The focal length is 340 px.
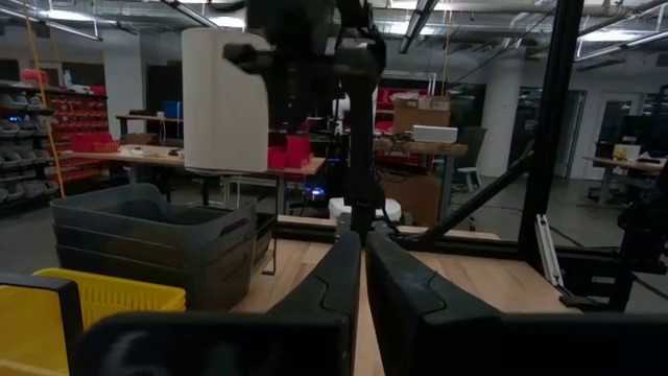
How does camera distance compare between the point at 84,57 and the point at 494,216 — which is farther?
the point at 84,57

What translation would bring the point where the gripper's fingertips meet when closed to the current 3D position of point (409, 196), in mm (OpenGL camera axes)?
(573, -21, -2599)

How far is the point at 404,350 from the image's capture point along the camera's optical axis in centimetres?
6.9

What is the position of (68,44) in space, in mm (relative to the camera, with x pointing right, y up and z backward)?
(-3748, 2059, -4665)

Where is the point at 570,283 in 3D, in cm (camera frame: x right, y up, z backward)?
(49.9, -19.6, -71.4)

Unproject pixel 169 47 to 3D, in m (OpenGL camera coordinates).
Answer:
(-2.333, 2.014, -4.675)

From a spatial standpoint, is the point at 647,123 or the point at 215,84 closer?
the point at 215,84

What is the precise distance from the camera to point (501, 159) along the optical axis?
467.1cm

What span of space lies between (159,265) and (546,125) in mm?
727

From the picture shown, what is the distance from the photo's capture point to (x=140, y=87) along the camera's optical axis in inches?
185.40

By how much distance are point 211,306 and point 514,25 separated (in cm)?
482.4

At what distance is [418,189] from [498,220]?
1420 mm

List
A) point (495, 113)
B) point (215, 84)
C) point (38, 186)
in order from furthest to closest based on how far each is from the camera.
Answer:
1. point (495, 113)
2. point (38, 186)
3. point (215, 84)

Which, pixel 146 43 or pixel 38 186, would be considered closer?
pixel 38 186

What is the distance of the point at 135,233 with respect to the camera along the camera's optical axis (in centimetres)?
39.3

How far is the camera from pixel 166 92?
4.572m

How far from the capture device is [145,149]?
9.297ft

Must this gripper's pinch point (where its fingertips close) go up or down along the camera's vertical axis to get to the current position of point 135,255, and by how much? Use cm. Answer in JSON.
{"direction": "down", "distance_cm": 5.6}

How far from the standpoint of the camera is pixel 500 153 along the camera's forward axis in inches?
183.67

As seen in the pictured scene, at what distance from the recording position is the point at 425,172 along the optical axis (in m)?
2.770

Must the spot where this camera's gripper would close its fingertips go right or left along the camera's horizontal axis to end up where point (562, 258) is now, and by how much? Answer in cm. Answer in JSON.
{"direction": "right", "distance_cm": 47.0}

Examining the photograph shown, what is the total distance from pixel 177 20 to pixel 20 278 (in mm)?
5196

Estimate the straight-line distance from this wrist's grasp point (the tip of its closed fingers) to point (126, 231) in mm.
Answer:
384

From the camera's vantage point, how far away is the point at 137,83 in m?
4.704

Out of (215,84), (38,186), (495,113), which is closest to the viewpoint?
(215,84)

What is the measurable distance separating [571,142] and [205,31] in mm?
5563

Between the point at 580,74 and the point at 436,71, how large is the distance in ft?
6.659
